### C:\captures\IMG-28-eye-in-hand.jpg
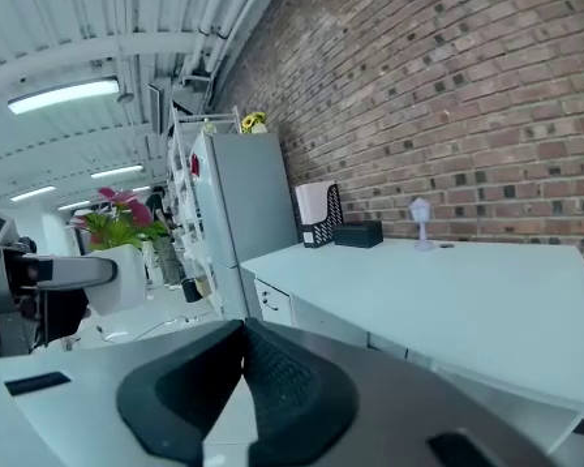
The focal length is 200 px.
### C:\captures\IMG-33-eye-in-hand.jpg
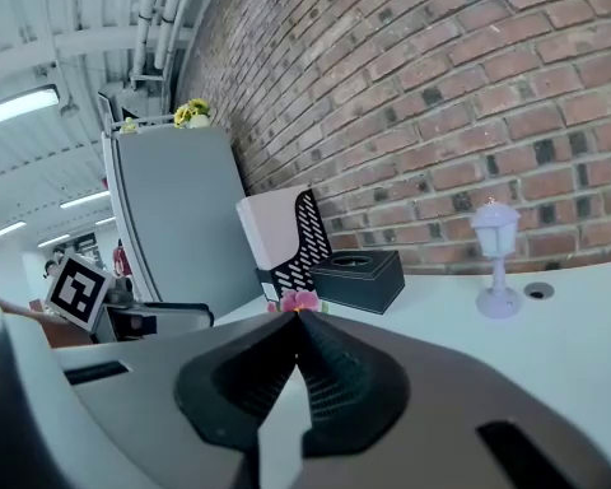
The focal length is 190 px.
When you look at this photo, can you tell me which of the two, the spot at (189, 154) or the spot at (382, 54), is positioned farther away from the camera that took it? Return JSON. {"result": "spot at (189, 154)"}
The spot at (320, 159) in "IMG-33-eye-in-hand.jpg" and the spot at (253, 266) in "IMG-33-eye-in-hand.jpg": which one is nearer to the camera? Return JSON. {"result": "spot at (320, 159) in \"IMG-33-eye-in-hand.jpg\""}
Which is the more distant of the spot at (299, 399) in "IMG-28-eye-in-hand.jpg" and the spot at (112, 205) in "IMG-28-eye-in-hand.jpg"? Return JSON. {"result": "spot at (112, 205) in \"IMG-28-eye-in-hand.jpg\""}
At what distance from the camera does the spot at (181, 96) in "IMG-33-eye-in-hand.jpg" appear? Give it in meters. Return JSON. {"result_m": 1.38}
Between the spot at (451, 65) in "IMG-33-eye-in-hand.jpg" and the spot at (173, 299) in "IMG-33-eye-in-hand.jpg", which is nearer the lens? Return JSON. {"result": "spot at (451, 65) in \"IMG-33-eye-in-hand.jpg\""}
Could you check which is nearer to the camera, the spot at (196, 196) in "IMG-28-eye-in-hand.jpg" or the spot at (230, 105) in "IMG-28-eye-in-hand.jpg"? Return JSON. {"result": "spot at (196, 196) in \"IMG-28-eye-in-hand.jpg\""}
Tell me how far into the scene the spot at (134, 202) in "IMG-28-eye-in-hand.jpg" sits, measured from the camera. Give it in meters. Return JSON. {"result_m": 0.20}
